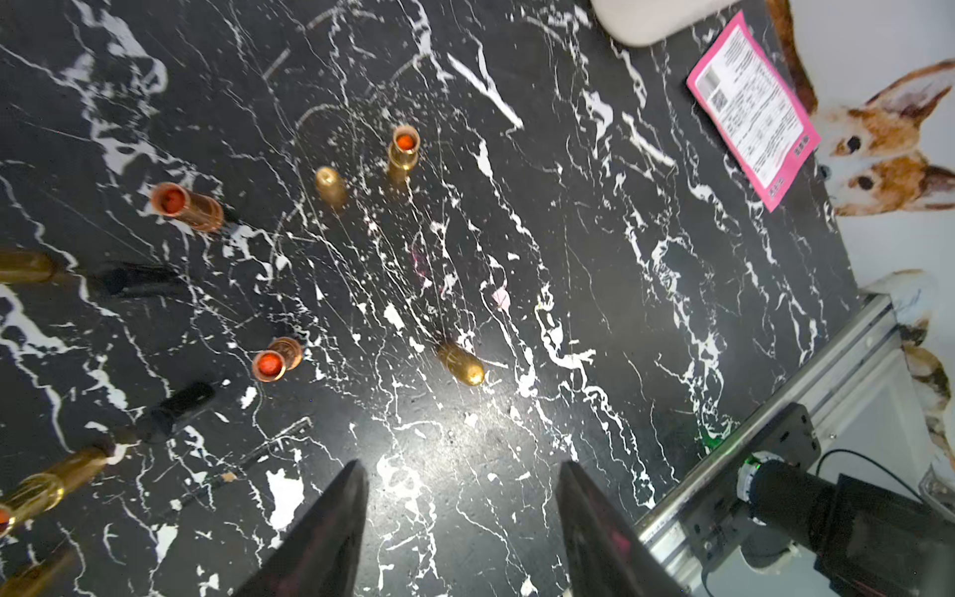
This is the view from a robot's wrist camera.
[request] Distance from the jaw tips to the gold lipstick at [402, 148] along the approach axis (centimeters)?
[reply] 16.2 cm
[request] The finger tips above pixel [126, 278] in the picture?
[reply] no
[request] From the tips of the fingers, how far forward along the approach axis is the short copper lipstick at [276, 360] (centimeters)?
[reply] 8.7 cm
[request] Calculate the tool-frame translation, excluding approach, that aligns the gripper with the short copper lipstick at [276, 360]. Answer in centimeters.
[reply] left: 10.5 cm, then down: 2.8 cm
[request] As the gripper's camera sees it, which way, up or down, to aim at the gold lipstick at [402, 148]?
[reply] up
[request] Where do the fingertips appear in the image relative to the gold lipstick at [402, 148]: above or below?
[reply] below
